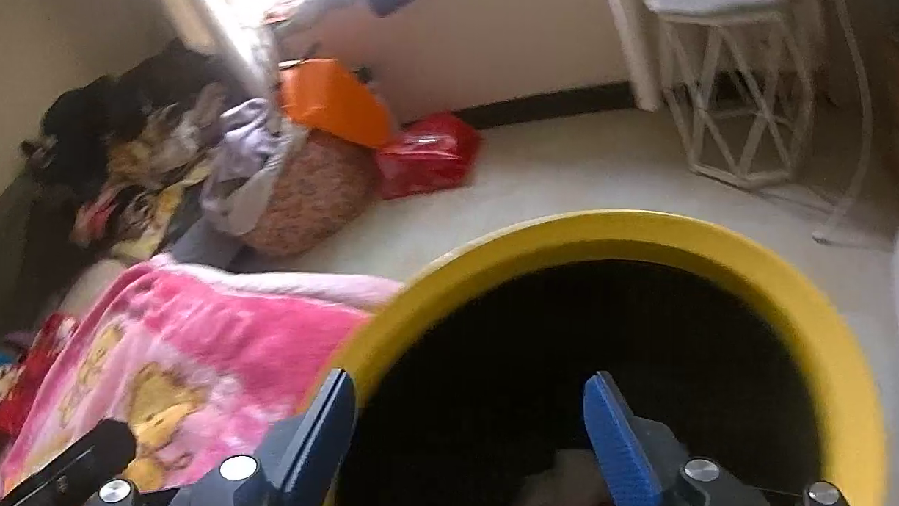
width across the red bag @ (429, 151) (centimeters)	36
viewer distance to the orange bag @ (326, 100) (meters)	1.36
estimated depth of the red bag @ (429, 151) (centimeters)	141
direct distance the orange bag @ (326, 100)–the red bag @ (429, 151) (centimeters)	39
